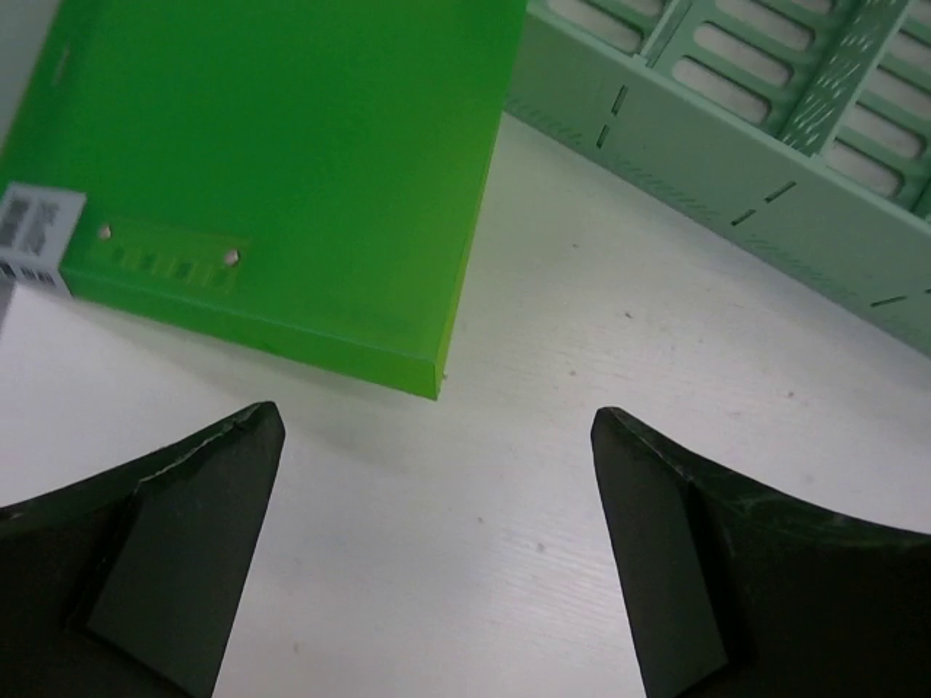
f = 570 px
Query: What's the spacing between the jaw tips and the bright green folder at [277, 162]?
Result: around 0.168 m
